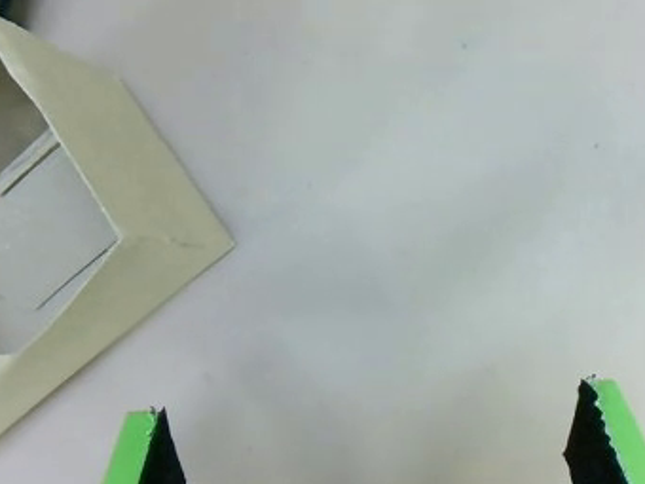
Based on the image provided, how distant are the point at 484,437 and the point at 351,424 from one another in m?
0.047

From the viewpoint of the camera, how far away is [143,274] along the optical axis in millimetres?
196

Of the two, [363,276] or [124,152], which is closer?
[124,152]

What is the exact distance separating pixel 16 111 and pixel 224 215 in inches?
3.44

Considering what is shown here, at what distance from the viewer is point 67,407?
0.832ft

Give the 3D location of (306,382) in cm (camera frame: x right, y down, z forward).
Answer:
(-0.6, 4.9, 23.9)

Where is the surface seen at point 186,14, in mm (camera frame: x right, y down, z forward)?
(-53, -89, 255)

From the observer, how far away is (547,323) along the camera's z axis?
0.745 ft

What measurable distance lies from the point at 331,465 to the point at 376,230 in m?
0.085

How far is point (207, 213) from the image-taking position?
0.244 metres

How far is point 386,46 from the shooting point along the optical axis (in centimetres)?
24.1

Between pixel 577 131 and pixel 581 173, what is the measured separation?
15mm

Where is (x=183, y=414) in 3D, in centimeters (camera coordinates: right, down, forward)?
(-5.2, 6.4, 24.6)

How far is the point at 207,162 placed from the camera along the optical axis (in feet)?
0.819

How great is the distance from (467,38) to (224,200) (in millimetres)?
106

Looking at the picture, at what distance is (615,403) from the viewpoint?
0.386 ft

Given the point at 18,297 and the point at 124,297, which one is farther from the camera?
the point at 18,297

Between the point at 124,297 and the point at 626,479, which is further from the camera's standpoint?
the point at 124,297

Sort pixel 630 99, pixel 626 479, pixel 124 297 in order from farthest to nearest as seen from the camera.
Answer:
pixel 630 99 > pixel 124 297 > pixel 626 479

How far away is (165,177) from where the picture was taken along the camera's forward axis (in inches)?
8.96

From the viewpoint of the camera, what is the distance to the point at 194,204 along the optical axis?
0.236 meters

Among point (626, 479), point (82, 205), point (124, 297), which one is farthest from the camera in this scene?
point (82, 205)

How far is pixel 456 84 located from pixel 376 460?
0.136 m
